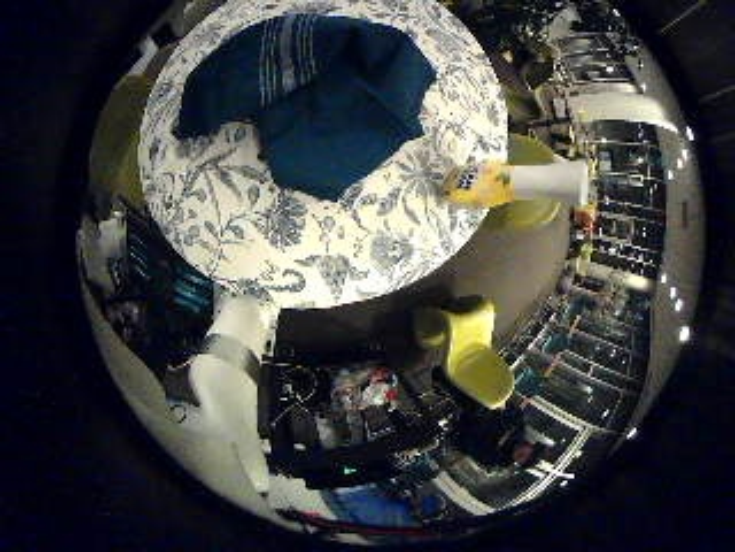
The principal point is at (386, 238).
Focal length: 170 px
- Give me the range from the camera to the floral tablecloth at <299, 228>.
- About 9.5 inches.
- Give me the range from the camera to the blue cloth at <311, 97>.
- About 6.6 inches.
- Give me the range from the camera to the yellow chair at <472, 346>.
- About 42.3 inches.
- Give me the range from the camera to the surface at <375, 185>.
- About 11.1 inches.
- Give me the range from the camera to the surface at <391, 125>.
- About 7.3 inches.
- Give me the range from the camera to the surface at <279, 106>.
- About 6.2 inches.
